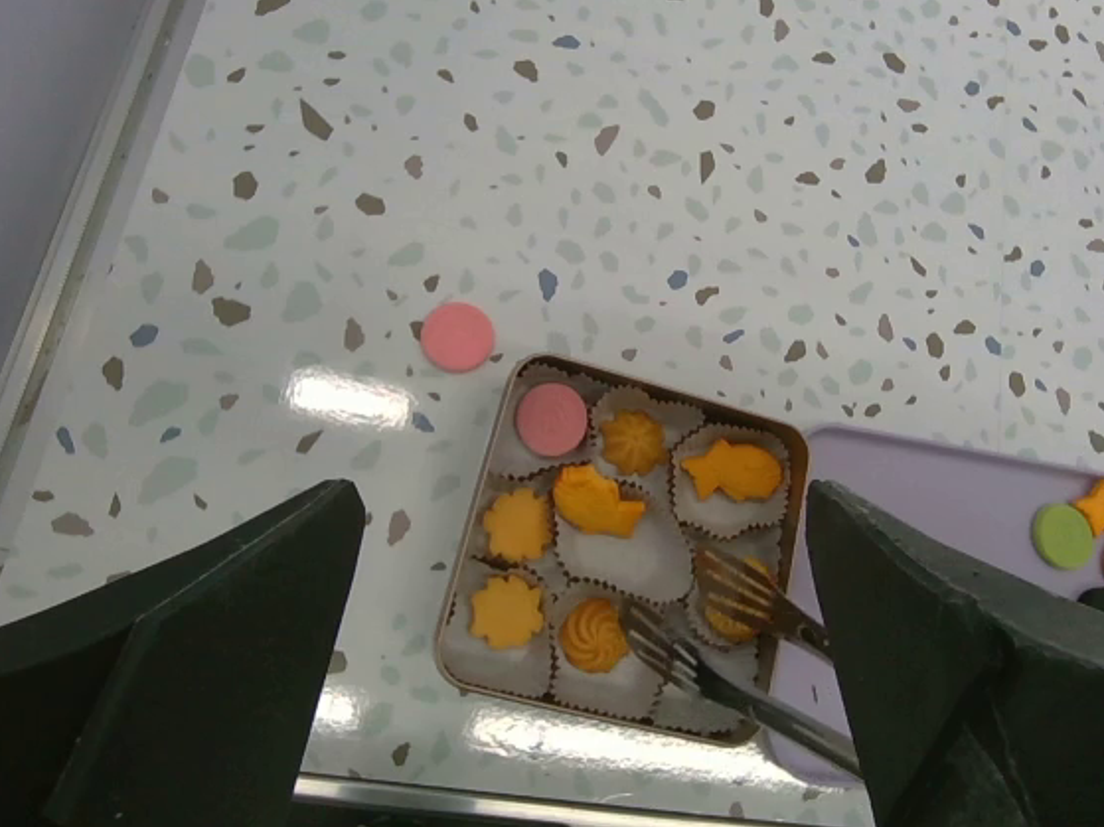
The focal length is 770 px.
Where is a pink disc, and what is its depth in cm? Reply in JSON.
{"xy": [553, 417], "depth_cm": 46.1}
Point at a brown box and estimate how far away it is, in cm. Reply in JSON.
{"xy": [473, 549], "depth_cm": 44.5}
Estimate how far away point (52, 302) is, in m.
0.444
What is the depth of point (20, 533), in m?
0.406
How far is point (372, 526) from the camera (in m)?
0.445
